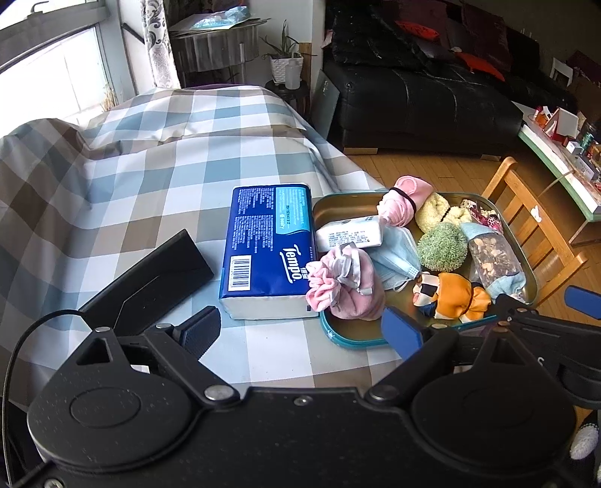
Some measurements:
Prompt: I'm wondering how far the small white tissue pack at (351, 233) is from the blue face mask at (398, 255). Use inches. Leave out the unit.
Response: 2.5

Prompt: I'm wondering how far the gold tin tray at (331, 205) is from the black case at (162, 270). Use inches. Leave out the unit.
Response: 9.0

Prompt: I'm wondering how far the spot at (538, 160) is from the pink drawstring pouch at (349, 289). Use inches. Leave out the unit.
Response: 73.6

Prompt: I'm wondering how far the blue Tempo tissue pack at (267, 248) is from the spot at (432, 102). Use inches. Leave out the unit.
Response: 39.4

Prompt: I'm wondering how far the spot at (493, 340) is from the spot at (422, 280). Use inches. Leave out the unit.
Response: 8.7

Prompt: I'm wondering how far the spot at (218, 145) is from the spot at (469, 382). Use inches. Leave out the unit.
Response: 20.3

